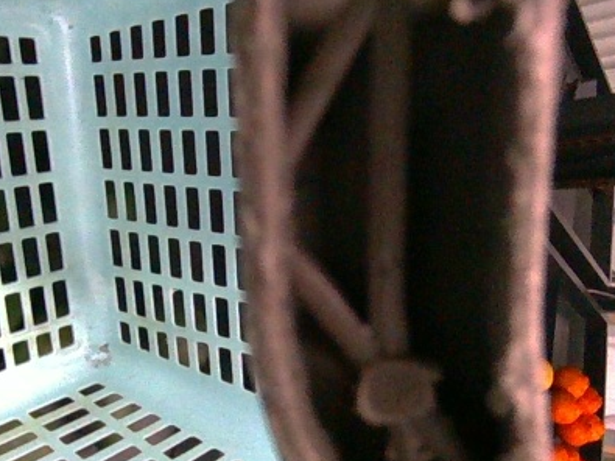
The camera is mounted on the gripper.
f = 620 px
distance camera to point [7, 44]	297 mm
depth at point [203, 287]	298 mm
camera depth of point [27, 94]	298 mm
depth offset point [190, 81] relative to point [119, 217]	-49 mm
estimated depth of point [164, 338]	322 mm
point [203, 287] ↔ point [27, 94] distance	125 mm
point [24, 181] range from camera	300 mm
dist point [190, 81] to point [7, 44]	99 mm
